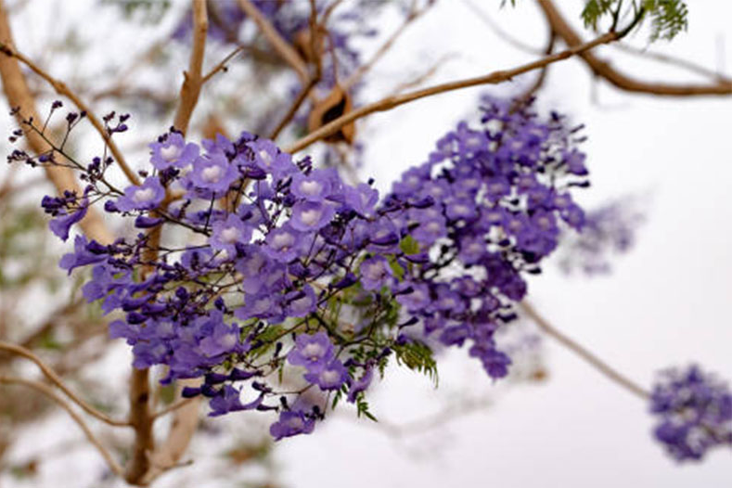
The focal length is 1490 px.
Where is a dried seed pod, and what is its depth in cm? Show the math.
Pixel: (333, 113)
Opposite edges: (333, 87), (336, 141)
Apparent size = √((336 − 333)² + (141 − 87)²) = 54 px
Actual size ≈ 5.4 cm
Depth = focal length × actual size ÷ apparent size = 1490 × 5.4 ÷ 54 = 149.0 cm
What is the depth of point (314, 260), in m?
1.058
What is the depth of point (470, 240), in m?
1.320
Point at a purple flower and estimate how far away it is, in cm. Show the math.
Pixel: (230, 402)
Opposite edges: (209, 404), (263, 399)
Apparent size = √((263 − 209)² + (404 − 399)²) = 54 px
Actual size ≈ 3.9 cm
Depth = focal length × actual size ÷ apparent size = 1490 × 3.9 ÷ 54 = 107.6 cm
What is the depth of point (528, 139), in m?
1.362
